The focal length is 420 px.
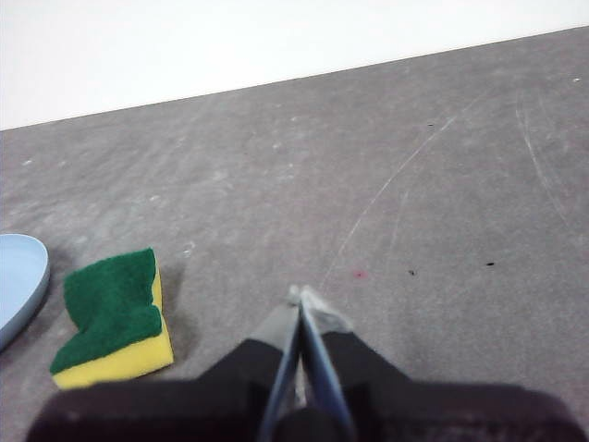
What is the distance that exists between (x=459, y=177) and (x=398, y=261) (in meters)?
0.13

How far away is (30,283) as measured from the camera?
0.37 metres

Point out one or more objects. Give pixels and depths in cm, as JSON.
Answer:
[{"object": "table", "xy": [396, 185], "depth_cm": 39.5}, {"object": "plate", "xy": [16, 281], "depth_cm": 37.7}, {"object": "sponge", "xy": [116, 318], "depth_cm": 27.1}]

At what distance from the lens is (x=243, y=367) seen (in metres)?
0.08

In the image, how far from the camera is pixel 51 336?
0.32 m

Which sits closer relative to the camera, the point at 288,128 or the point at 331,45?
the point at 288,128

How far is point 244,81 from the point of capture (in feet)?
2.53

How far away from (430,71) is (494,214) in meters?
0.39

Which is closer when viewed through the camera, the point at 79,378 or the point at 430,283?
the point at 79,378

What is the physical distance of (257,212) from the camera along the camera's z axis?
1.337ft

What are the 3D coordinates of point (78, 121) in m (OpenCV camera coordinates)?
(-0.411, -0.189, 0.804)

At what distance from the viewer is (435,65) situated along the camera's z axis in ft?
2.17

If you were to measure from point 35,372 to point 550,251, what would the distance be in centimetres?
36.6

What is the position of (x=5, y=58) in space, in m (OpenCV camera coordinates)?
(-0.535, -0.301, 0.777)

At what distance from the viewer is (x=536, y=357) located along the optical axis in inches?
8.92

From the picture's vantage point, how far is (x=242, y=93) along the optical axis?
74.6cm

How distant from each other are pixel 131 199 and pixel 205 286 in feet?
0.67

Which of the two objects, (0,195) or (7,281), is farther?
(0,195)
